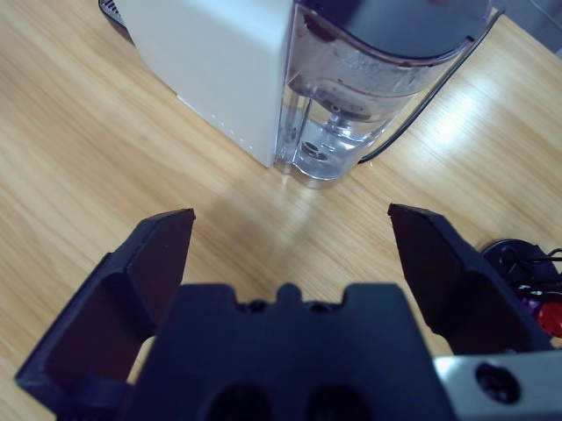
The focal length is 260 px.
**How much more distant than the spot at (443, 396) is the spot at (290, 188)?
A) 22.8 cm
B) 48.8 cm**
A) 22.8 cm

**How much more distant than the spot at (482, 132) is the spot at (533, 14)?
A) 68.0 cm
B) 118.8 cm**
B) 118.8 cm

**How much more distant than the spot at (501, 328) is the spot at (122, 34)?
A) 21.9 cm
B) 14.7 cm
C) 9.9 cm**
A) 21.9 cm

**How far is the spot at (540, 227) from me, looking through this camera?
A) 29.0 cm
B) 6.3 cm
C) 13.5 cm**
A) 29.0 cm

